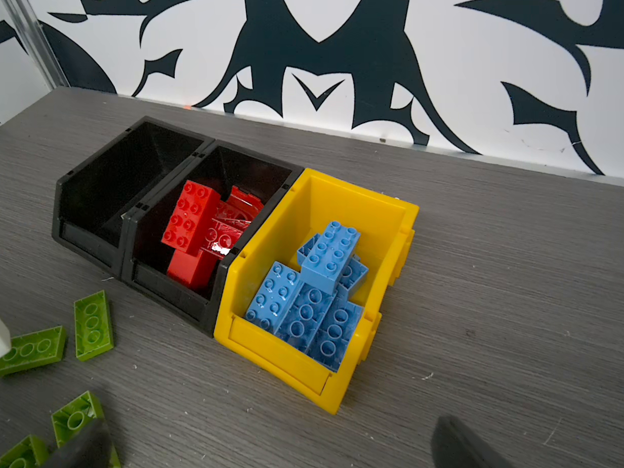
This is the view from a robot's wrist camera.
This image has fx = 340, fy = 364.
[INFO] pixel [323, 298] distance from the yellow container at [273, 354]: 0.07 m.
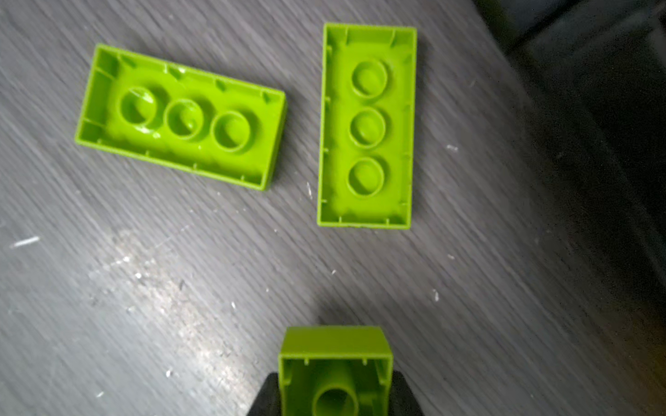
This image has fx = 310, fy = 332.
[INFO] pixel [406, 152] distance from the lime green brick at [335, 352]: 0.06 m.
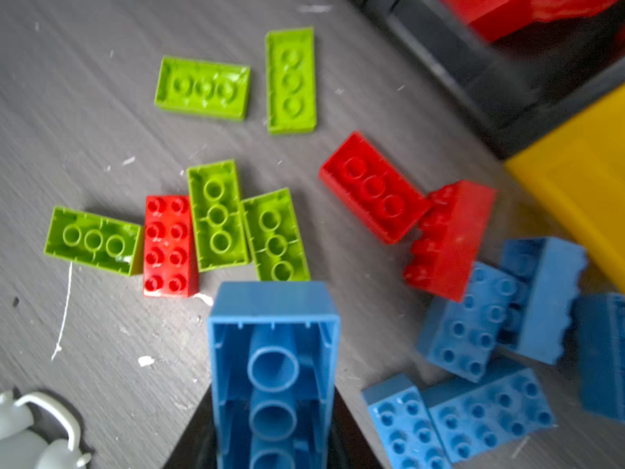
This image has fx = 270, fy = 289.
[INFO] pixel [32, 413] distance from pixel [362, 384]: 0.24 m.
